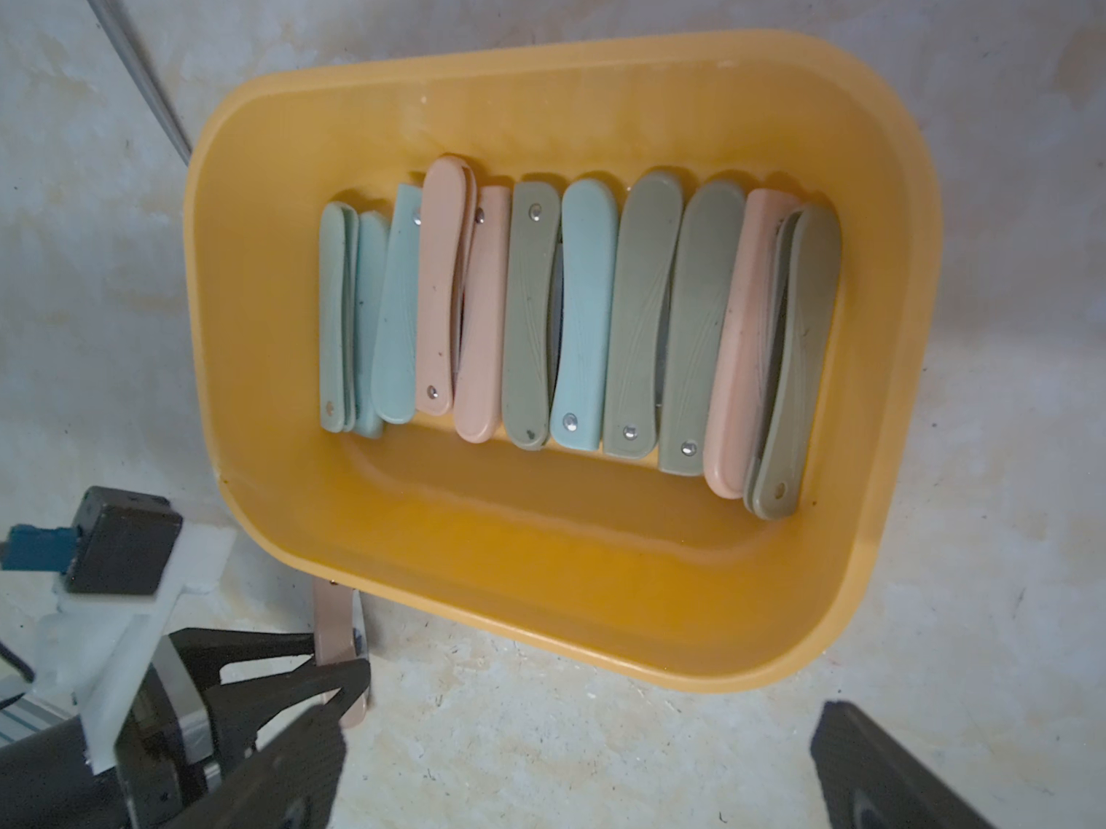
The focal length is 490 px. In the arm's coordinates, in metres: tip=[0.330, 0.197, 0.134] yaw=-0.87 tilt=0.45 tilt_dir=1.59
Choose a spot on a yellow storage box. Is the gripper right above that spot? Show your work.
Yellow storage box: at (575, 554)
Going straight down, the gripper lands at: (685, 503)
Error right in the image ≈ -0.042 m
Error up in the image ≈ -0.021 m
Image right, in the arm's axes = (cos(yaw), sin(yaw)) = (cos(-0.87), sin(-0.87)) = (0.645, -0.764)
Image up, in the arm's axes = (-sin(yaw), cos(yaw)) = (0.764, 0.645)
Move = error right * image right + error up * image up = -0.042 * (0.645, -0.764) + (-0.021) * (0.764, 0.645) = (-0.043, 0.019) m
Target = tip + move = (0.330, 0.197) + (-0.043, 0.019) = (0.287, 0.216) m
Distance to move = sqrt((-0.043)^2 + 0.019^2) = 0.047 m
Lined up (within 0.02 m)? 0.047 >= 0.02, so no
